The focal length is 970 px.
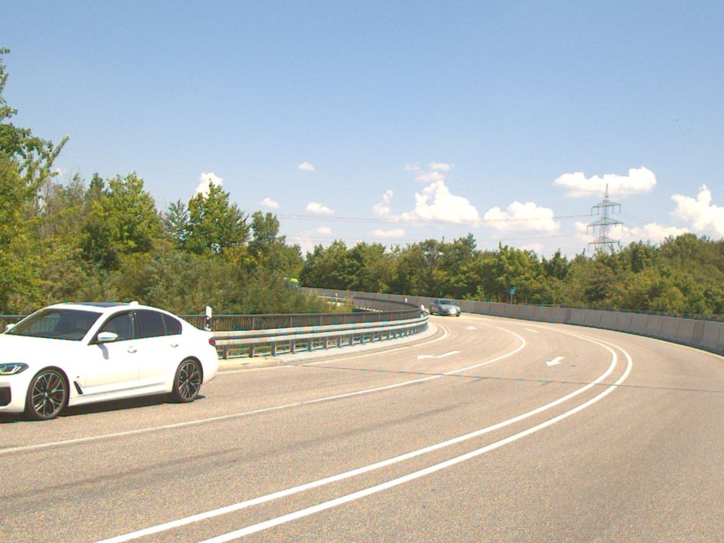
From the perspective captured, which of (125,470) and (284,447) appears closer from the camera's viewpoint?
(125,470)

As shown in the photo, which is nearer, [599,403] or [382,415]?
[382,415]

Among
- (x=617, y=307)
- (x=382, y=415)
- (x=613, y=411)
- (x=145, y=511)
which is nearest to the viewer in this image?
(x=145, y=511)

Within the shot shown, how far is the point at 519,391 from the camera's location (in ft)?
62.8

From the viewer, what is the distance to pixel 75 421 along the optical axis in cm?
1267

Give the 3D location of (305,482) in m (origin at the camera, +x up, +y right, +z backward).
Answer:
(-1.82, -0.51, -8.65)

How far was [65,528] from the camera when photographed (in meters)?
6.65

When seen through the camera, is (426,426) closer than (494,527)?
No

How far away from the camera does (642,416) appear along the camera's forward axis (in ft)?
50.1

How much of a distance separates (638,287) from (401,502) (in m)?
71.4

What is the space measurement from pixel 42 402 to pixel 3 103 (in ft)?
46.6

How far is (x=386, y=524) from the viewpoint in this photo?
23.3ft

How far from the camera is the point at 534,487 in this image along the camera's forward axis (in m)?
8.79

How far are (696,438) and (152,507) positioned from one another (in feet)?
26.8

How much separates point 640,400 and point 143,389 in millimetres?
9289

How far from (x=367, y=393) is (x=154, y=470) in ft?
29.2

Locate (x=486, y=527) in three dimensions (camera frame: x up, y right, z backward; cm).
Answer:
(-179, 92, -705)

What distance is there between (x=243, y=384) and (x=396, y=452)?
8.37 meters

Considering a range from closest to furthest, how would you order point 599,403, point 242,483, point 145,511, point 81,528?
1. point 81,528
2. point 145,511
3. point 242,483
4. point 599,403

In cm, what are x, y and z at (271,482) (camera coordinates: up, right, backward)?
(-184, -83, -873)

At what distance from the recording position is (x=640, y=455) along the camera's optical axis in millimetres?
11021

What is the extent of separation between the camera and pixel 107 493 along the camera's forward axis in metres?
7.92

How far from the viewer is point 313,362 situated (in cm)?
2536
